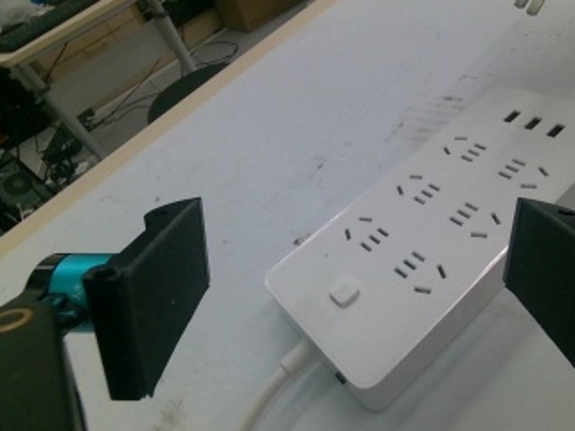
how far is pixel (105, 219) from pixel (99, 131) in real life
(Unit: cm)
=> roughly 196.8 cm
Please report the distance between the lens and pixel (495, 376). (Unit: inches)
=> roughly 6.7 in
